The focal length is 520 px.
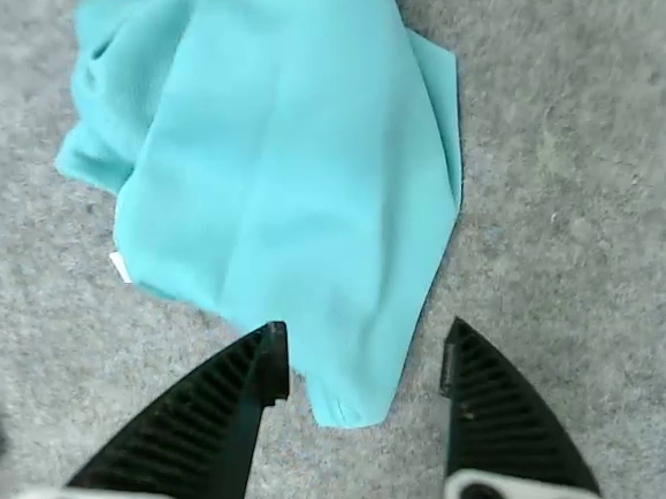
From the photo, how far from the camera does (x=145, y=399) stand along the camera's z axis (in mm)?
252

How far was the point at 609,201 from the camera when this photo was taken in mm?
238

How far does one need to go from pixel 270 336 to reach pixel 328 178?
0.12 m

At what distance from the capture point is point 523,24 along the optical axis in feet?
0.72

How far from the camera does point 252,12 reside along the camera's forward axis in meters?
0.22

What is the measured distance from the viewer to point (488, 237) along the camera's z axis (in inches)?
9.44

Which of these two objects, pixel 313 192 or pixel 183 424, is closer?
pixel 183 424

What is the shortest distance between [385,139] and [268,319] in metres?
0.10

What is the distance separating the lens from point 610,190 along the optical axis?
0.24m

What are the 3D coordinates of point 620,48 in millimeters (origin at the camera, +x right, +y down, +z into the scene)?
(119, -83, 223)

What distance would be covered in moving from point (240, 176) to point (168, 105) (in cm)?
4.3

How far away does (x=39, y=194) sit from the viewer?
9.06 inches

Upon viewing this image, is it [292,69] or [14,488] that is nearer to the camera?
[292,69]

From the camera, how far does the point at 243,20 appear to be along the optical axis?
0.714 feet

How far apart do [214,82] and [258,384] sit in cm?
15.3

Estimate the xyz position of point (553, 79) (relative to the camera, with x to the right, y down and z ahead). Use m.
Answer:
(0.092, -0.071, 0.224)
